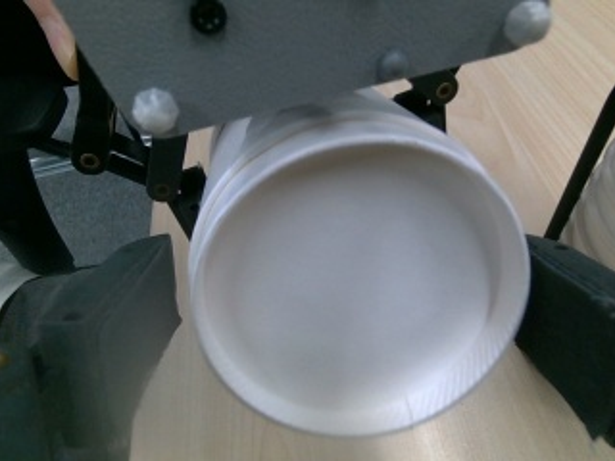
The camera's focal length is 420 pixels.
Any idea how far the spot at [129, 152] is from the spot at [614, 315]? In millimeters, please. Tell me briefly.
Somewhere around 115 millimeters.
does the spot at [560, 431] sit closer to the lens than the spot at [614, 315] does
no
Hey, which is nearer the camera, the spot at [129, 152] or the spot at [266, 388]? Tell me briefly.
The spot at [266, 388] is closest.
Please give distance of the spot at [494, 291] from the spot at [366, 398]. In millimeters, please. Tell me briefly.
30 millimeters or so.
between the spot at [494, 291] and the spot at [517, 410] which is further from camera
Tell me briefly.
The spot at [517, 410] sits farther back.
